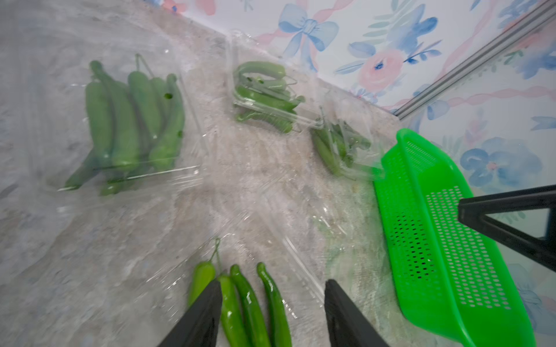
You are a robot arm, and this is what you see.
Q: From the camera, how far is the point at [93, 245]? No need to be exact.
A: 7 in.
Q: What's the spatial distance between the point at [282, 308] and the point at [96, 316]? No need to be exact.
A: 7 in.
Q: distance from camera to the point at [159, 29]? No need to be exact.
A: 12 in.
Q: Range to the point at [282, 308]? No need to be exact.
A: 9 in.
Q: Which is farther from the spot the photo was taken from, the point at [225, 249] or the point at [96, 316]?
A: The point at [225, 249].
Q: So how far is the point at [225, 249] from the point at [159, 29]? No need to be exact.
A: 13 in.
